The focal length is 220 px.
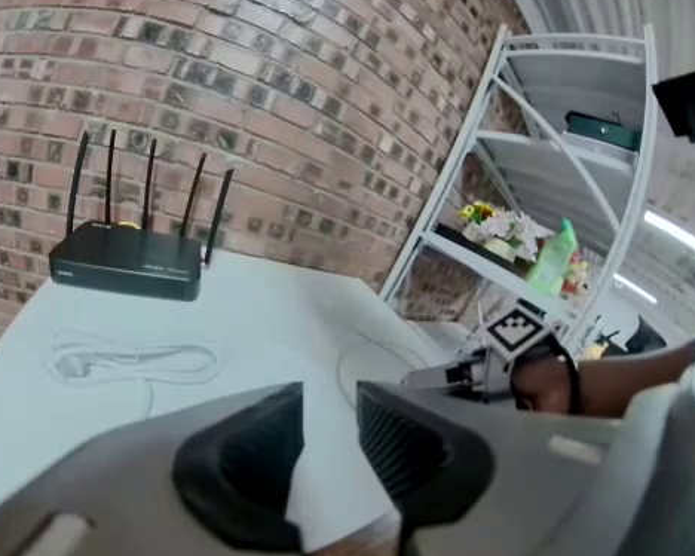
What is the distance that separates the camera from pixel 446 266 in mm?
1103

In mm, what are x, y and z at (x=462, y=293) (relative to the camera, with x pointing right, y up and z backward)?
(731, -99, -1361)

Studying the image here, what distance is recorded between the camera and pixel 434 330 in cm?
120.0

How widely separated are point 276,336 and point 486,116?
112.1 centimetres

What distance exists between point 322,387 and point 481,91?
1037 millimetres

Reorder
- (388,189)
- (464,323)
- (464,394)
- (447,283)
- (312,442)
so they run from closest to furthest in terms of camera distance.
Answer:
1. (312,442)
2. (464,394)
3. (388,189)
4. (447,283)
5. (464,323)

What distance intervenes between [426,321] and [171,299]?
4.096ft

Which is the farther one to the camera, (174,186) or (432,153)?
(432,153)

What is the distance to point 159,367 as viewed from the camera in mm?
188

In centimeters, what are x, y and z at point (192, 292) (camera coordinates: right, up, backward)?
(-25.0, -2.4, -31.0)

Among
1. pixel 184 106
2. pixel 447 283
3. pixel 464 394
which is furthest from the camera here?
pixel 447 283

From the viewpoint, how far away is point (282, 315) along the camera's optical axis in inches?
16.24

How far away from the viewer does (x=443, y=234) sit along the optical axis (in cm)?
77.8

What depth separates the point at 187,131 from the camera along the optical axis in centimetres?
35.9

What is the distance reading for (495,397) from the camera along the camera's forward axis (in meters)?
0.21

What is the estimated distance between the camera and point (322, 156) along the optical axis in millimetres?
547

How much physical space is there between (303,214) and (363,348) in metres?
0.39

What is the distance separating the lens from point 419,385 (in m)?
0.27

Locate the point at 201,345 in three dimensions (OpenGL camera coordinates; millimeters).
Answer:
(-185, -88, -243)

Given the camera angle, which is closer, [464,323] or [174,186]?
[174,186]

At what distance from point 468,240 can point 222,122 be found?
78.6 cm

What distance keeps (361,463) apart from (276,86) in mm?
702
